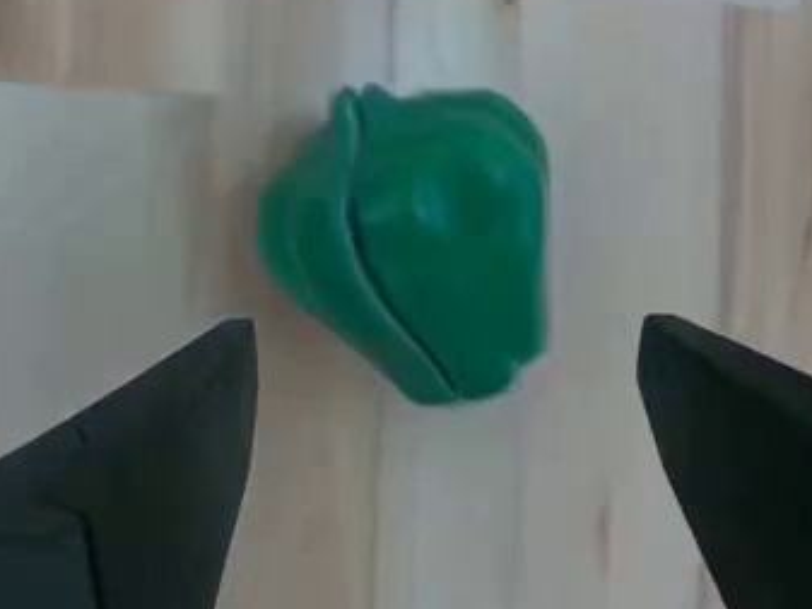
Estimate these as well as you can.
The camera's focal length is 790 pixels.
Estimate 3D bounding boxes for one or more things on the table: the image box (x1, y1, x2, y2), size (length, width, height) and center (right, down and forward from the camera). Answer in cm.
1. green plastic object: [258, 87, 549, 404], [5.0, 4.4, 4.3], [-0.3, -1.0, 13.6] cm

